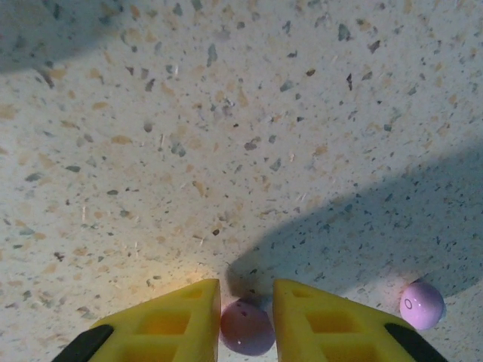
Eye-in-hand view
how far is the hand from the bud at (245,332) at the finger tips
Round it. -> The bud at (245,332) lies roughly 1 cm from the fingertips.
